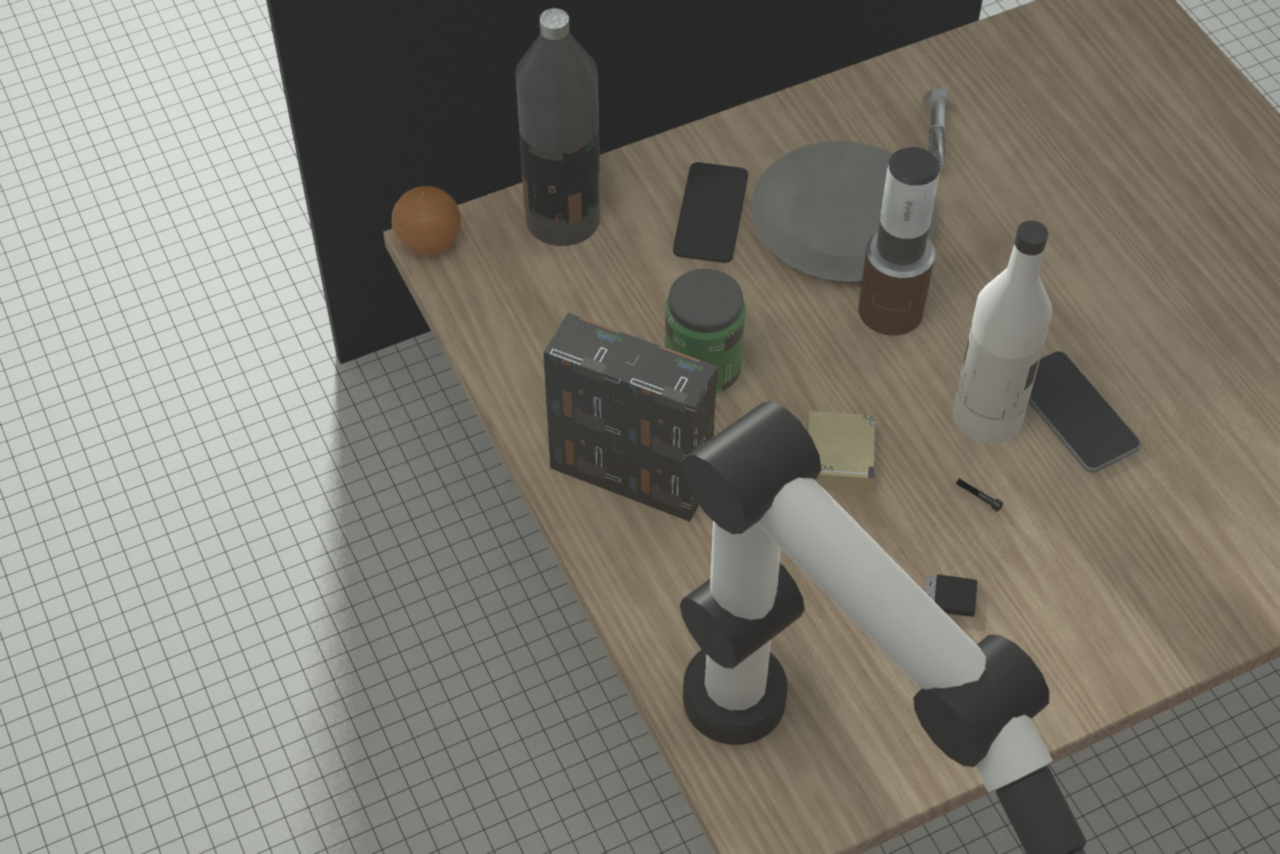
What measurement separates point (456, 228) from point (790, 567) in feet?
1.83

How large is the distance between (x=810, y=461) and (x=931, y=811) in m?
0.46

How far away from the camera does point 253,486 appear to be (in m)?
2.88

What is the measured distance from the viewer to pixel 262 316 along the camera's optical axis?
306.1 cm

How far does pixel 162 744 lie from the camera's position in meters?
2.65

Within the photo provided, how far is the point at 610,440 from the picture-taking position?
80.68 inches

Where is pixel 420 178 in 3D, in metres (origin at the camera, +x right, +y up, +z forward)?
(-0.302, 0.342, 2.777)

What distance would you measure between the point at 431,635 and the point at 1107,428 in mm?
1013

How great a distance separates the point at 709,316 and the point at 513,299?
0.28 metres

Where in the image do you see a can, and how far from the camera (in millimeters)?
(894, 291), 2181 millimeters

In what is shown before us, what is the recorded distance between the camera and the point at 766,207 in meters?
2.34

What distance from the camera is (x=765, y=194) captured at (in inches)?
92.62

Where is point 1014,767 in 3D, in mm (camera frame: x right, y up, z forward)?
(307, -279, 1655)

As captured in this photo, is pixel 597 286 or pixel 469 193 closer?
pixel 597 286

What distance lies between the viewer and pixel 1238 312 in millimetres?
2269

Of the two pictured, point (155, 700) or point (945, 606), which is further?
point (155, 700)

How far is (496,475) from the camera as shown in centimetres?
289.4

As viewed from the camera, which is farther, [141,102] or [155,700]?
[141,102]
